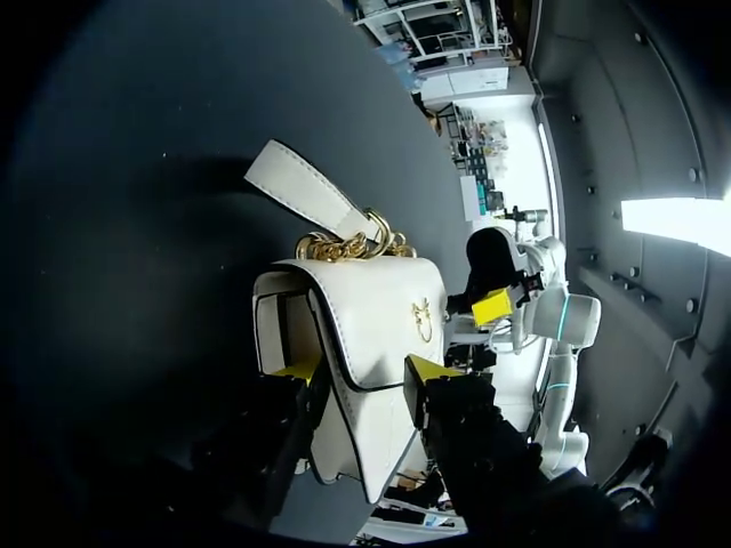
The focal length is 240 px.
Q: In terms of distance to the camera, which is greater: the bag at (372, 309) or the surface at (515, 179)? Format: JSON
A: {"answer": "surface at (515, 179)"}
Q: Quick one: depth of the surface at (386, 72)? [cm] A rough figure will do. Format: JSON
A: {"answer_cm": 32}
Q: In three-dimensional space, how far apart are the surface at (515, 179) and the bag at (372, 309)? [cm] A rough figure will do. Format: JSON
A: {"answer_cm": 573}
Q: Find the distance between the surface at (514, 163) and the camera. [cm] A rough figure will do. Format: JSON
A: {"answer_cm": 424}
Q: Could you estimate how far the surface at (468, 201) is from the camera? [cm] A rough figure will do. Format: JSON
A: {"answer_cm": 150}
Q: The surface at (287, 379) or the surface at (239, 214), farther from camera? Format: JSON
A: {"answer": "surface at (239, 214)"}
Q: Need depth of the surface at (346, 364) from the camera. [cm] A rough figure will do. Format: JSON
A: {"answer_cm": 9}
